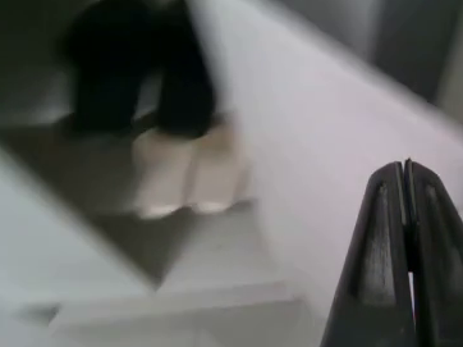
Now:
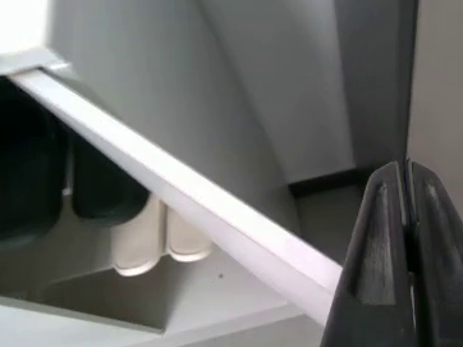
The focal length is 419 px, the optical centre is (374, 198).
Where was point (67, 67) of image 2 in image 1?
out of view
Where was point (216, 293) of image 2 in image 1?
[212, 262]
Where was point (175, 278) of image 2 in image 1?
[176, 242]
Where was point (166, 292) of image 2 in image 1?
[165, 254]
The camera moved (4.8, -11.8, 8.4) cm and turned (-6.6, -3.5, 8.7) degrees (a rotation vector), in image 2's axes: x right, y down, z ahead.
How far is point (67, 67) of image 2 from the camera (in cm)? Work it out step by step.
In image 1: out of view, so can't triangulate
Depth by eye ~ 21.2 cm
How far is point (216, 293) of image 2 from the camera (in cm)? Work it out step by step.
In image 1: (212, 262)
Lens distortion: small
Corrected for the turn = (212, 262) rotated by (6.6, 3.5, -8.7) degrees = (250, 234)
Disparity in y = 234 - 293 = -59 px
Pixels from centre = 234 - 198 = 36 px
Depth = (focal length * move down - pixels from centre * move ahead) / disparity = (419 * (-11.8) - 36 * 8.4) / (-59) = (-4944.2 - 302.4) / (-59) = -5246.6 / (-59) = 88.9 cm
